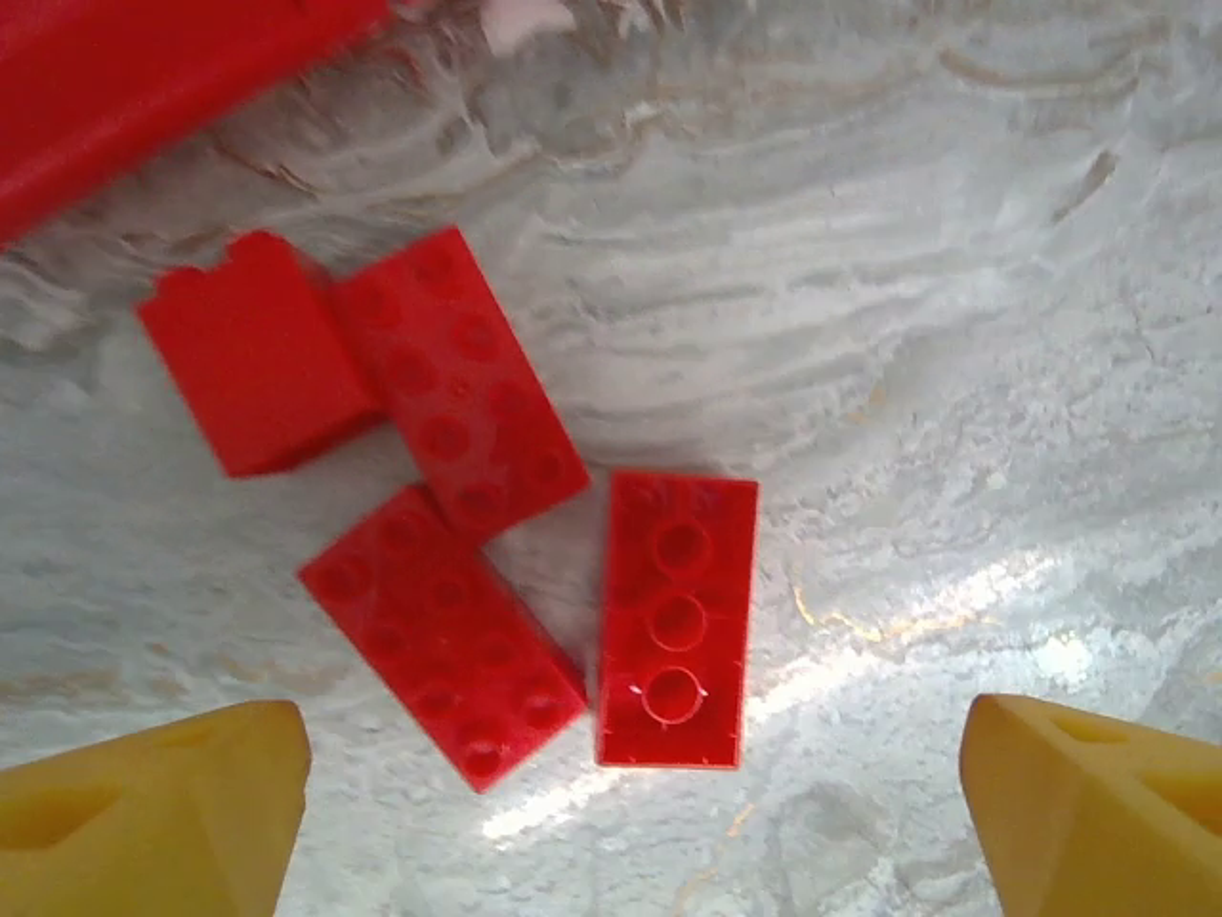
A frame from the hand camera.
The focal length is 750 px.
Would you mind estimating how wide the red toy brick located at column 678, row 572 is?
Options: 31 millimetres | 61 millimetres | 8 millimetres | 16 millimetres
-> 31 millimetres
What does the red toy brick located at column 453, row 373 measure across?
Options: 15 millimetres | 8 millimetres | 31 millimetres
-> 31 millimetres
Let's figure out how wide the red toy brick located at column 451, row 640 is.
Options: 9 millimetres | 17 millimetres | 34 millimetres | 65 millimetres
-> 34 millimetres
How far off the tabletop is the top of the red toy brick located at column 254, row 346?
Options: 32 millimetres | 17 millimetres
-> 32 millimetres
